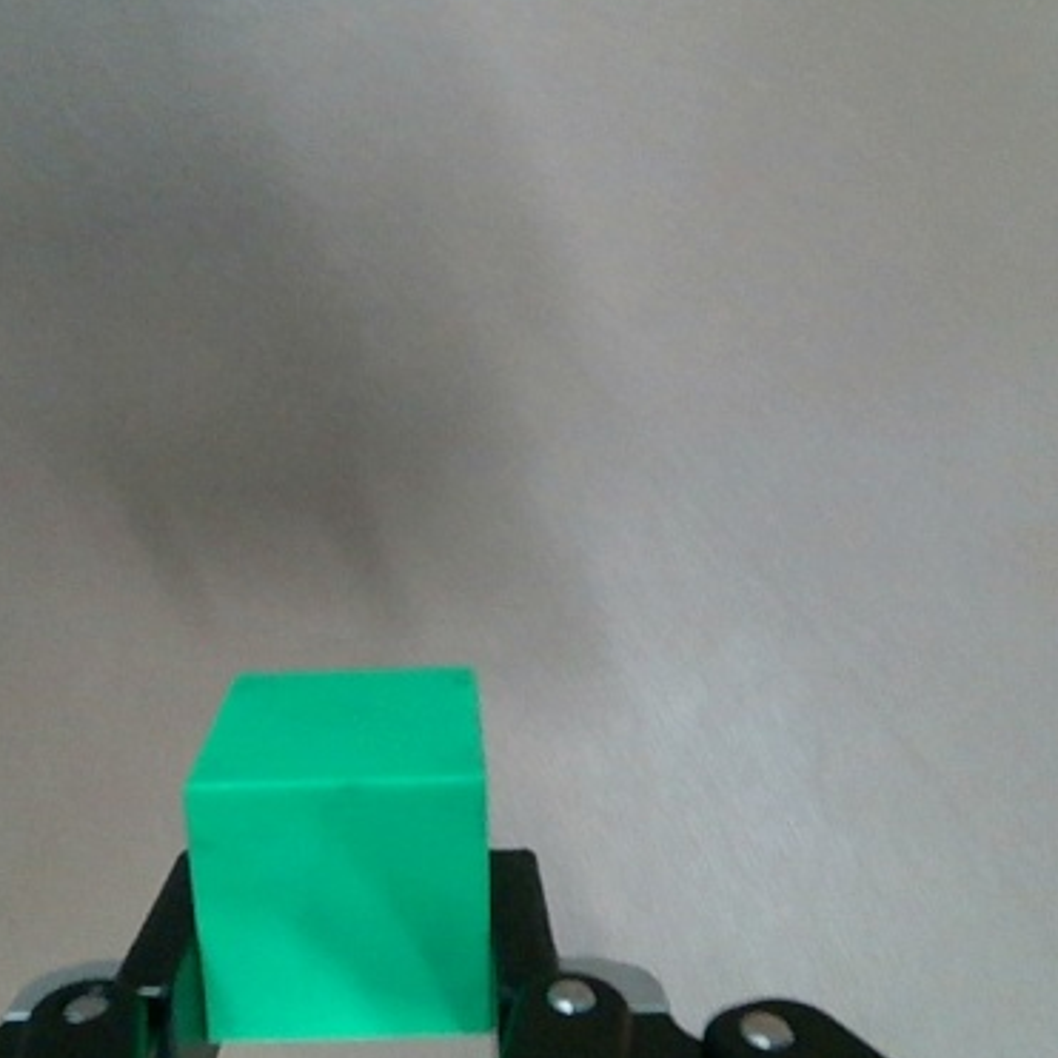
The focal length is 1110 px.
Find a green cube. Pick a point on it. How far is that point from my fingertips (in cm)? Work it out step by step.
Where the fingertips would meet: at (356, 908), depth ≈ 16.4 cm
Green cube: at (337, 785), depth ≈ 12.6 cm
Forward = object depth − fingertip depth = 12.6 − 16.4 = -3.8 cm
Right of the fingertips ≈ 0.0 cm
Down from the fingertips ≈ -2.8 cm
Distance = √(forward² + right² + down²) = √((-3.8)² + 0.0² + (-2.8)²) = 4.7 cm
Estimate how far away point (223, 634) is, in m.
0.253
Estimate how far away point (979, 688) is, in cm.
24.6
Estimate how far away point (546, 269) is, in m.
0.243
